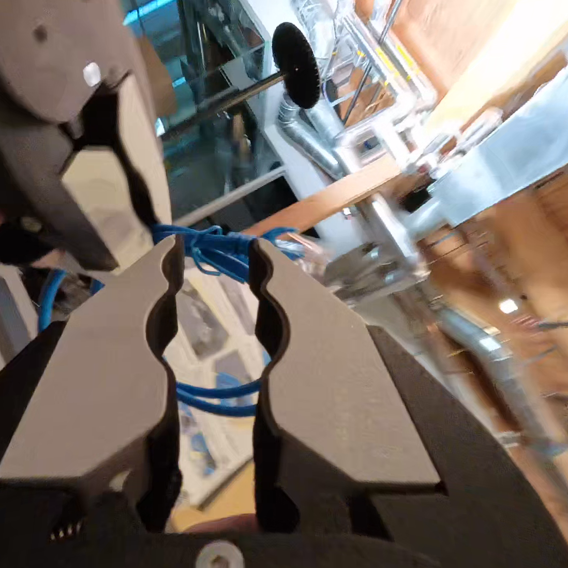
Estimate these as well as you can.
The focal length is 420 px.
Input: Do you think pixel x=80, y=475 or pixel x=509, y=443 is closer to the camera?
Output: pixel x=80, y=475
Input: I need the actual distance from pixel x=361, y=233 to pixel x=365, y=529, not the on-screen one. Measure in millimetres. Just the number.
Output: 4564
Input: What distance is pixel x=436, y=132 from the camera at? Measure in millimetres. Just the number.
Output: 2554
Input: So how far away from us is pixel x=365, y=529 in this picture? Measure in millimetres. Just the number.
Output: 65
